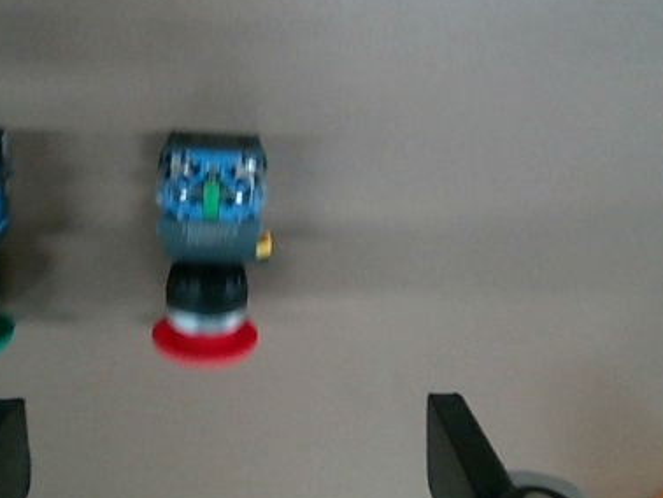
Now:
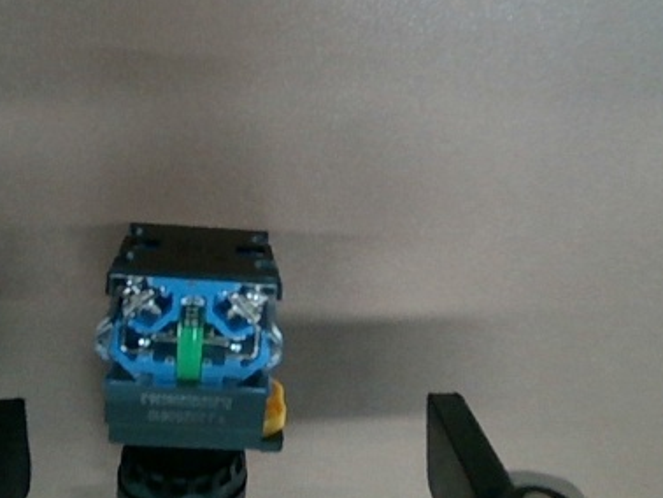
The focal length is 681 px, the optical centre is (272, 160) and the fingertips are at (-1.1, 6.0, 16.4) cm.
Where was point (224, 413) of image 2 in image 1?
[232, 240]
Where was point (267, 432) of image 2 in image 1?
[260, 255]
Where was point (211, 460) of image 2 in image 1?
[225, 271]
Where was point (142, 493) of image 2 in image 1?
[183, 294]
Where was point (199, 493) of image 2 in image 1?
[217, 293]
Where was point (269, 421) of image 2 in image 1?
[261, 248]
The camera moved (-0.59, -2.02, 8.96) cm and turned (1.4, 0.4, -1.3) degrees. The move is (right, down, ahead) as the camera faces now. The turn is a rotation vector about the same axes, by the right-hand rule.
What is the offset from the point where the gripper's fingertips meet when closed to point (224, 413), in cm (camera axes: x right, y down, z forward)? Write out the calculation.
In image 1: (232, 240)
Lens distortion: small
Corrected for the turn = (232, 240) rotated by (-1.4, -0.4, 1.3) degrees = (225, 256)
Disparity in y = 256 - 413 = -157 px
Pixels from centre = 256 - 160 = 96 px
Depth = (focal length * move down - pixels from centre * move ahead) / disparity = (681 * (-2.02) - 96 * 8.96) / (-157) = (-1375.62 - 860.16) / (-157) = -2235.78 / (-157) = 14.2 cm
Right of the camera = (x - centre x) * depth / focal length = (224 - 272) * 14.2 / 681 = -1.0 cm
Down from the camera = (y - centre y) * depth / focal length = (413 - 160) * 14.2 / 681 = 5.3 cm
From the fingertips = (right, down, depth) - fingertips = (-1.0, 5.3, 14.2) - (-1.1, 6.0, 16.4) = (0.1, -0.7, -2.2) cm
If I closed now, would that point be between the fingertips? yes
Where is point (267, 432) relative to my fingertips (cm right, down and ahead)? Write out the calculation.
In image 1: (260, 255)
Lens distortion: small
Corrected for the turn = (260, 255) rotated by (-1.4, -0.4, 1.3) degrees = (253, 272)
Disparity in y = 272 - 432 = -160 px
Pixels from centre = 272 - 160 = 112 px
Depth = (focal length * move down - pixels from centre * move ahead) / disparity = (681 * (-2.02) - 112 * 8.96) / (-160) = (-1375.62 - 1003.52) / (-160) = -2379.14 / (-160) = 14.9 cm
Right of the camera = (x - centre x) * depth / focal length = (267 - 272) * 14.9 / 681 = -0.1 cm
Down from the camera = (y - centre y) * depth / focal length = (432 - 160) * 14.9 / 681 = 6.0 cm
From the fingertips = (right, down, depth) - fingertips = (-0.1, 6.0, 14.9) - (-1.1, 6.0, 16.4) = (1.0, 0.0, -1.5) cm
If I closed now, would that point be between the fingertips? yes
